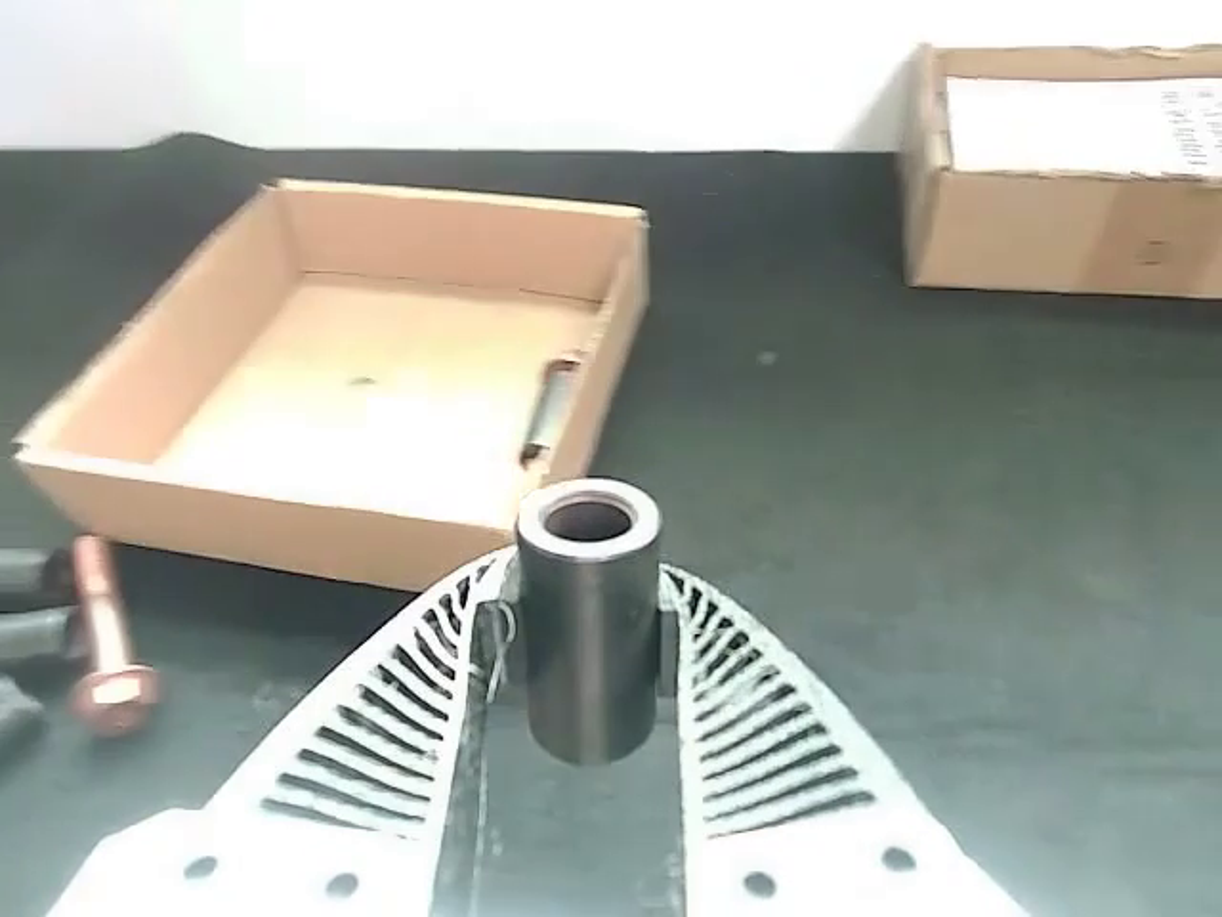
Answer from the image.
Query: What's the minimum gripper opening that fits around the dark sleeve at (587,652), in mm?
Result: About 19mm across.
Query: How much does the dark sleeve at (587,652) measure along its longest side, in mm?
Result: Looks like 41mm.
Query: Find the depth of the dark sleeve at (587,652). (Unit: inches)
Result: 4.5in, roughly.
